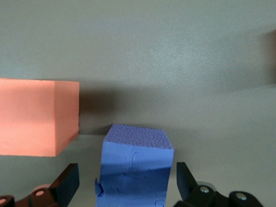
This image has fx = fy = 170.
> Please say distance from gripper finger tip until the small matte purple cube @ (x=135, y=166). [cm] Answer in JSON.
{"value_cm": 3.2}
